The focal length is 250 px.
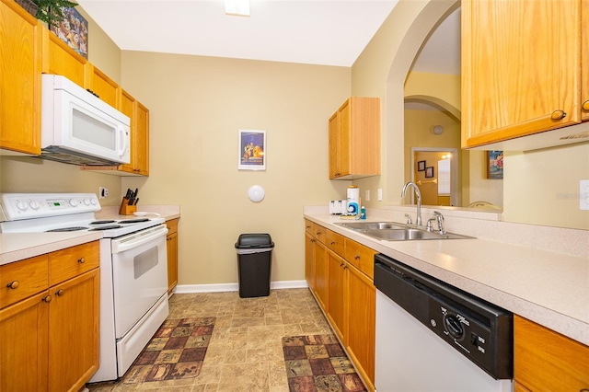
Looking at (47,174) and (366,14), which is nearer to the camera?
(47,174)

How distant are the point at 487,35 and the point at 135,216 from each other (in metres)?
2.94

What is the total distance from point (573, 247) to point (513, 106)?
1.90 ft

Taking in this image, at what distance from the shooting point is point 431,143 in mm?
4777

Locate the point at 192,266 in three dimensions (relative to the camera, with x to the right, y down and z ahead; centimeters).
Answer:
(-122, 84, 298)

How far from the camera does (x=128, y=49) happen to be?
9.51ft

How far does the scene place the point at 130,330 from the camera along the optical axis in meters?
1.65

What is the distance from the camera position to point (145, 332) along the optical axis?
185 cm

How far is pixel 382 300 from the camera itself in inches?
46.6

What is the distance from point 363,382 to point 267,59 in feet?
10.9

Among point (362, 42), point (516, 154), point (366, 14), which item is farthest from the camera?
point (362, 42)

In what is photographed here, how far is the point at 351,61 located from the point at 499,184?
2.74 meters

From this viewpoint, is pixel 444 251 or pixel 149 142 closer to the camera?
pixel 444 251

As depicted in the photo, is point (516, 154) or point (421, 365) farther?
point (516, 154)

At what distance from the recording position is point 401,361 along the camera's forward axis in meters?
1.01

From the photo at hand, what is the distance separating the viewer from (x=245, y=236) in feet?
9.21

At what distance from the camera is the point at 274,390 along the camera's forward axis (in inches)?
57.5

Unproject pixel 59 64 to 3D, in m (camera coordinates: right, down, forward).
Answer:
(-1.51, -0.84, 1.60)

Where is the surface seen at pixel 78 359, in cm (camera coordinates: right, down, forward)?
(-114, 86, 132)

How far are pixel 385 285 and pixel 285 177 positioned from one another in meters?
2.19

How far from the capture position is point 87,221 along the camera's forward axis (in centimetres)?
202

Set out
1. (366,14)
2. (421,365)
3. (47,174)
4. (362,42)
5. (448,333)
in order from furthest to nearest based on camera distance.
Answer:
(362,42)
(366,14)
(47,174)
(421,365)
(448,333)

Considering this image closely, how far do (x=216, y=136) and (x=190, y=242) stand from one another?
4.32 feet
